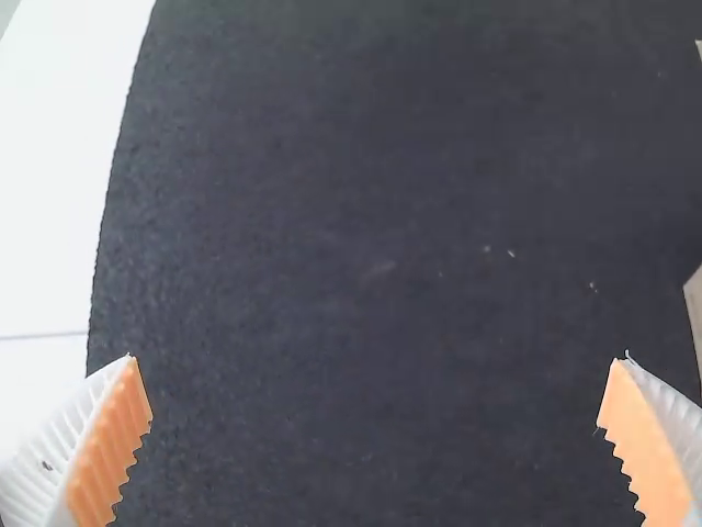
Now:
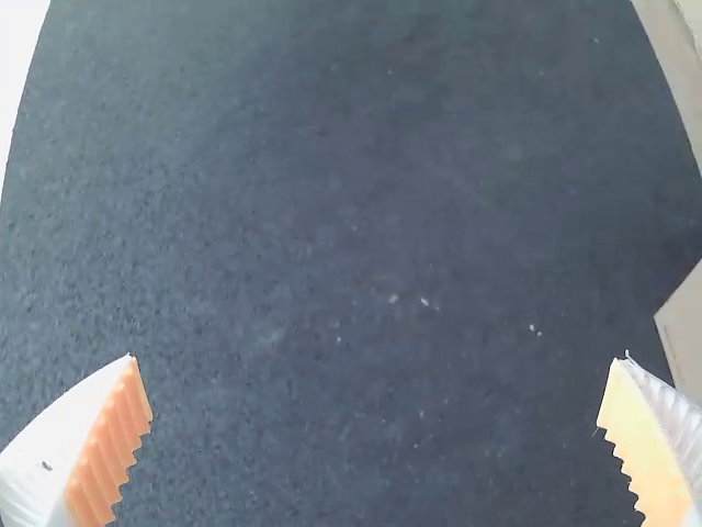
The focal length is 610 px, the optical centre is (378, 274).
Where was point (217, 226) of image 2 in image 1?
[340, 176]
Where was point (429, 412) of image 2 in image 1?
[507, 341]
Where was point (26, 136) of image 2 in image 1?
[149, 77]
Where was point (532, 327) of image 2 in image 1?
[591, 285]
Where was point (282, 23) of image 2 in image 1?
[399, 19]
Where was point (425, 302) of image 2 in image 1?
[511, 254]
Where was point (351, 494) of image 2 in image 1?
[438, 402]
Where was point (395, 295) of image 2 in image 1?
[488, 247]
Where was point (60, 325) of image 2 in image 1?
[181, 242]
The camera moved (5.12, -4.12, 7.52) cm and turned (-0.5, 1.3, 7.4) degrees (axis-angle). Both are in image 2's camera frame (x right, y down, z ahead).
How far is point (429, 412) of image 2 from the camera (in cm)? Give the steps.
In image 1: (507, 341)
Lens distortion: small
Without the rotation = (507, 341) rotated by (0.5, -1.3, -7.4) degrees = (500, 319)
Shift in y = 319 - 412 = -93 px
Pixels from centre = 319 - 274 = 45 px
Depth = (focal length * move down - pixels from centre * move ahead) / shift = (610 * (-4.12) - 45 * 7.52) / (-93) = (-2513.2 - 338.4) / (-93) = -2851.6 / (-93) = 30.7 cm
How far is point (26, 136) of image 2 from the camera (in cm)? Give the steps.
In image 1: (149, 77)
Lens distortion: too large to triangulate
Depth ≈ 41.8 cm
